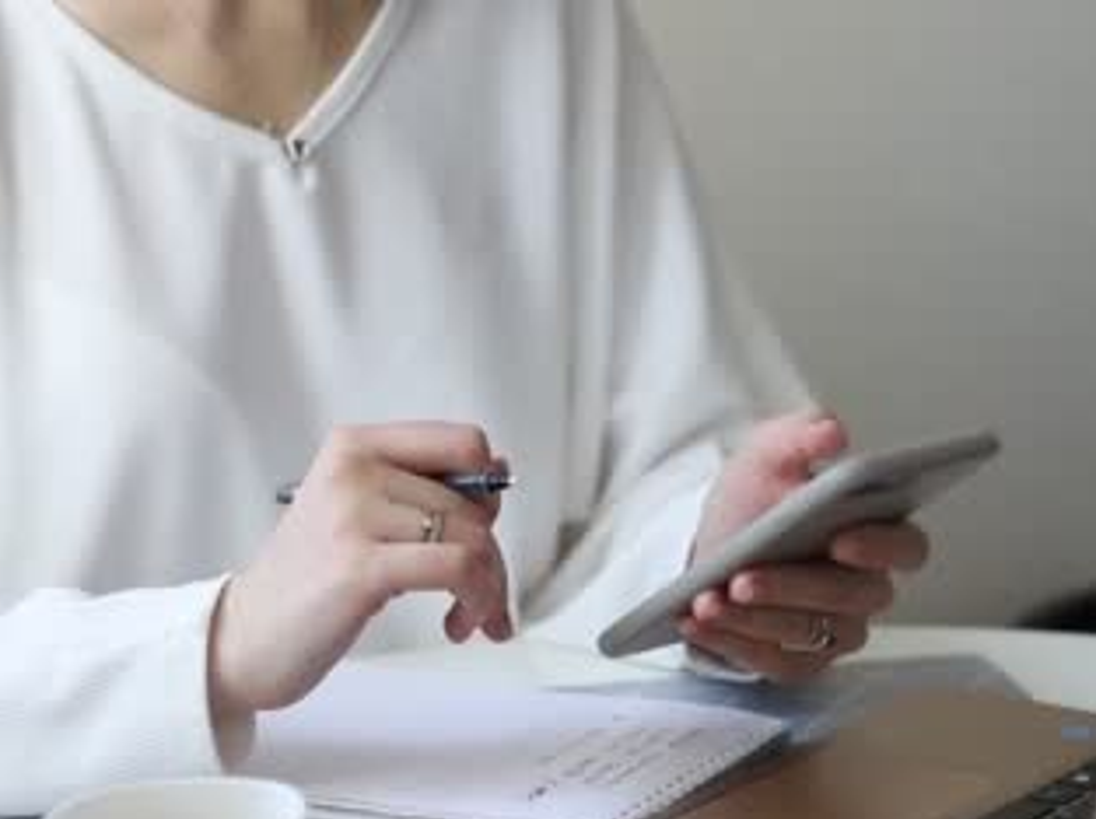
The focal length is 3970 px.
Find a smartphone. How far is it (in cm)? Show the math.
Pixel: (807, 526)
Edge pixels: (600, 638), (985, 432)
Span in the image = √((985 − 600)² + (638 − 432)²) = 437 px
True span ≈ 15.4 cm
Depth = focal length × true span / span in the image = 3970 × 15.4 / 437 = 139.9 cm
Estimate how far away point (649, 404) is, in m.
1.809
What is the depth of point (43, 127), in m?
1.640
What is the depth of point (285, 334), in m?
1.714
